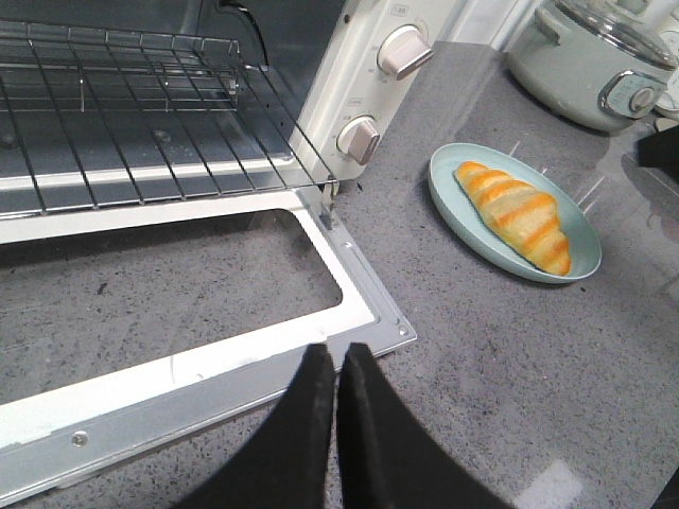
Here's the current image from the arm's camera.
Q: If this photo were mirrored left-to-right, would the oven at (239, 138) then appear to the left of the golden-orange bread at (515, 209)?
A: no
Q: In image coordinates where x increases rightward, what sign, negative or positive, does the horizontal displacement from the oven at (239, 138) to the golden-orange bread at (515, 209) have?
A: positive
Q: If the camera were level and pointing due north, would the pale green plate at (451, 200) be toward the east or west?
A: east
